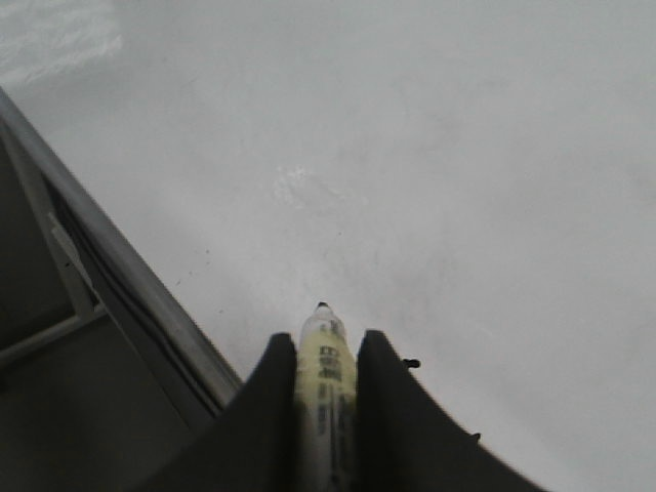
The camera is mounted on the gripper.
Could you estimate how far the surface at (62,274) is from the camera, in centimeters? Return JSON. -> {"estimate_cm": 110}
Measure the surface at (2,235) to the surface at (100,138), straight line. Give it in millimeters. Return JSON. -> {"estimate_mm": 706}
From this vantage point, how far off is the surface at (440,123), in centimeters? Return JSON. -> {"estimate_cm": 28}
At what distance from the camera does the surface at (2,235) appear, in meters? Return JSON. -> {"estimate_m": 0.96}
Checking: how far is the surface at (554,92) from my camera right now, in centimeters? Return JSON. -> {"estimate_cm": 25}
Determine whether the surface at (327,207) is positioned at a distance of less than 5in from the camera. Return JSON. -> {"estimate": false}
